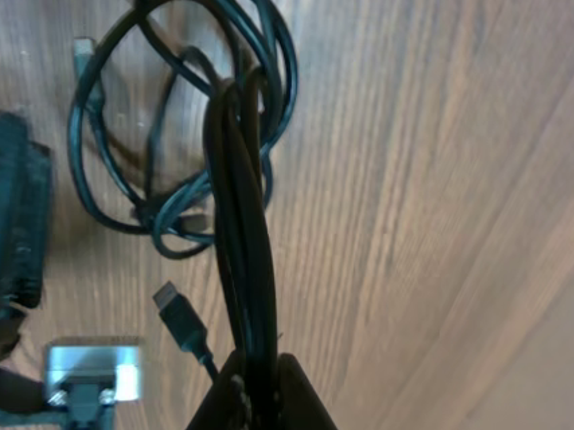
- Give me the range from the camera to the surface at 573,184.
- Somewhere near 0.39 m.
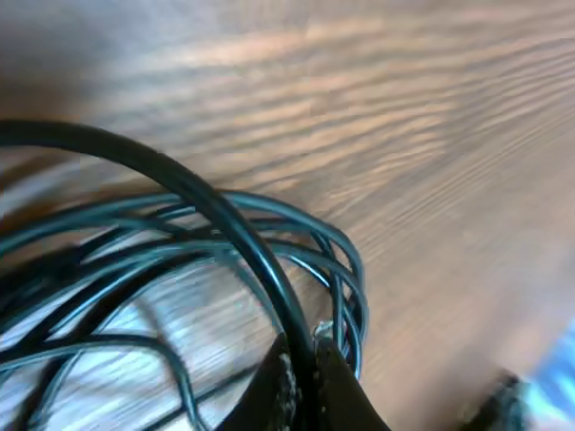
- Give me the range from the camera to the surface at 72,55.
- Somewhere near 0.10 m.
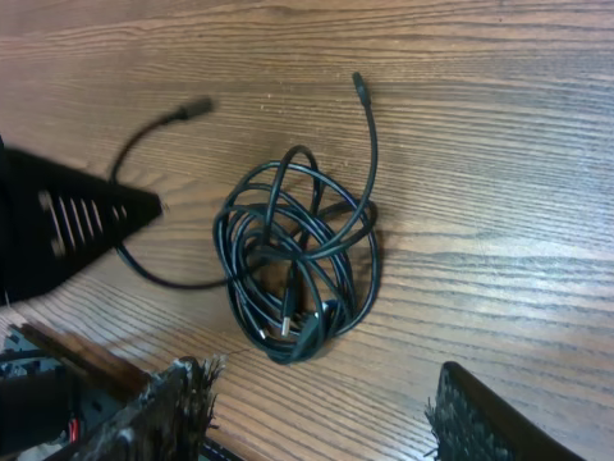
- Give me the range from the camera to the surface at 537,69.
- Somewhere near 0.23 m.
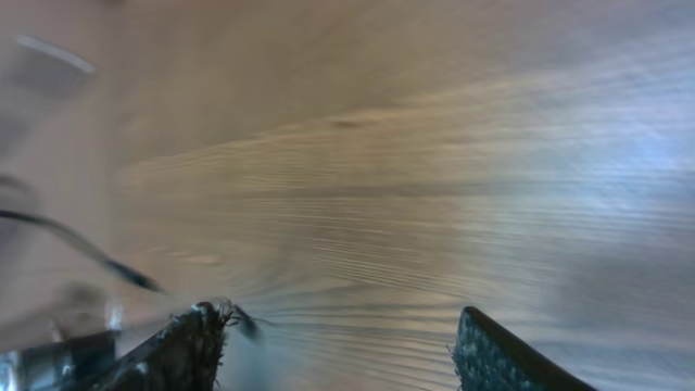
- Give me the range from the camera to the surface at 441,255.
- Somewhere near 0.28 m.
